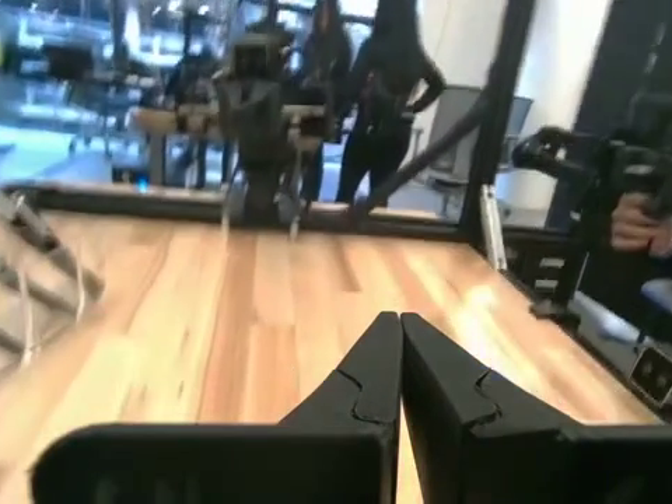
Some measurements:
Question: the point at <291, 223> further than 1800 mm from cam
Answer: nope

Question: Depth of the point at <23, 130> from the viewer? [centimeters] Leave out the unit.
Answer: 369.9

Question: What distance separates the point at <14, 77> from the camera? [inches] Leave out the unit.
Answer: 140.7

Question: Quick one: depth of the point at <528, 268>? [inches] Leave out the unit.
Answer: 32.2

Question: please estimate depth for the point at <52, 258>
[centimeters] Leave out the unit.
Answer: 43.0

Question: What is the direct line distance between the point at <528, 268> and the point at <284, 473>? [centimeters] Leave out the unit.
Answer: 86.1

